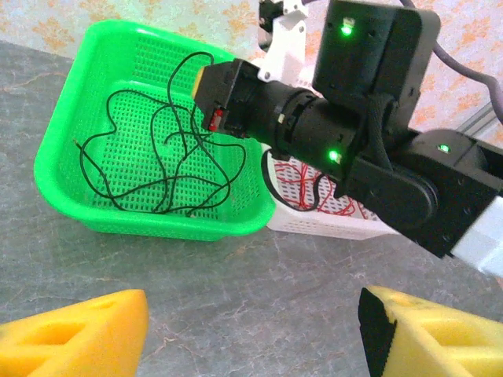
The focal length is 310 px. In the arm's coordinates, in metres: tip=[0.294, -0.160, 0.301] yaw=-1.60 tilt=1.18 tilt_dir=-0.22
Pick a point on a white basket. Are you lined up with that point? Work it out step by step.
White basket: pixel (362, 225)
Spot straight below the gripper: below the image
Error right in the image ≈ 0.237 m
Error up in the image ≈ 0.192 m
Image right, in the arm's axes = (cos(yaw), sin(yaw)) = (cos(-1.60), sin(-1.60)) = (-0.029, -1.000)
Image up, in the arm's axes = (-sin(yaw), cos(yaw)) = (1.000, -0.029)
Move = error right × image right + error up × image up = 0.237 × (-0.029, -1.000) + 0.192 × (1.000, -0.029) = (0.185, -0.243) m
Goal = tip + move = (0.294, -0.160) + (0.185, -0.243) = (0.479, -0.403) m
Length of the move = √(0.185² + (-0.243)²) = 0.305 m
Lined up (within 0.02 m)? 0.305 ≥ 0.02, so no
